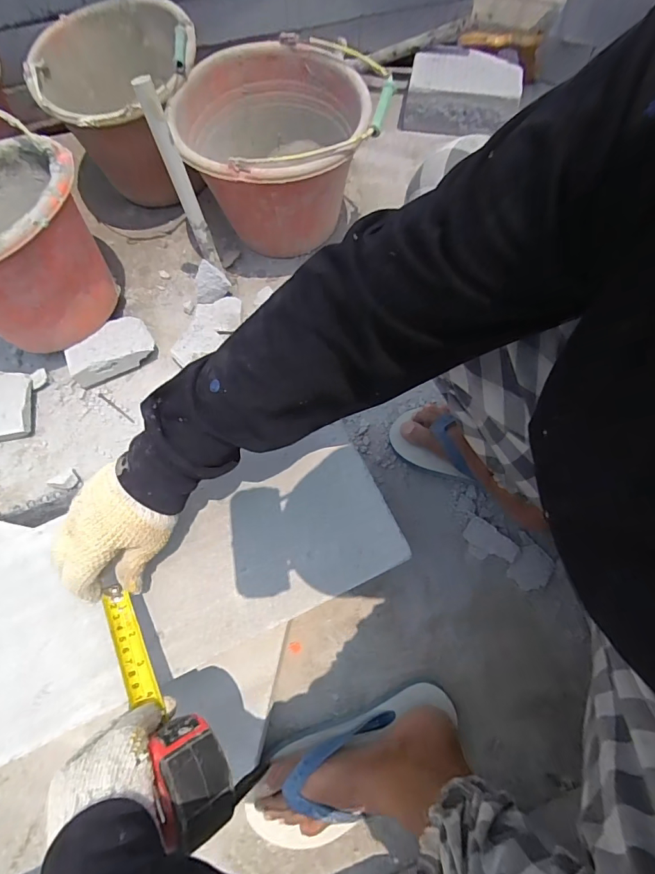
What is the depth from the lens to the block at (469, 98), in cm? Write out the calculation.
Edge pixels: (406, 92), (522, 92)
Actual size across the view ≈ 22.0 cm
Apparent size = 522 − 406 = 116 px
Focal length ≈ 430 px
Depth = focal length × actual size / apparent size = 430 × 22.0 / 116 = 81.6 cm
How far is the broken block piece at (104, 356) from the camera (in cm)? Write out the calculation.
Edge pixels: (69, 372), (149, 332)
Actual size across the view ≈ 14.7 cm
Apparent size = √((149 − 69)² + (372 − 332)²) = 89 px
Depth = focal length × actual size / apparent size = 430 × 14.7 / 89 = 71.0 cm
